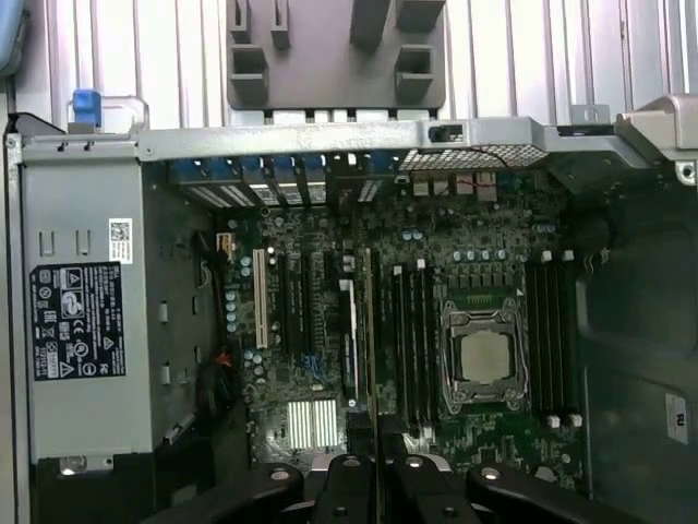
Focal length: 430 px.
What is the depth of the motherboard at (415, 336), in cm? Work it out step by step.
True size ~ 30.6 cm
Edge pixels: (238, 347), (572, 328)
Size in pixels = sqrt((572 - 238)**2 + (347 - 328)**2) = 335 px
Depth = focal length * true size / size in pixels = 430 * 30.6 / 335 = 39.3 cm
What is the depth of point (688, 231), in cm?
27.0
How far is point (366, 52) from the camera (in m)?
0.410
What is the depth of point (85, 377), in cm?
23.8
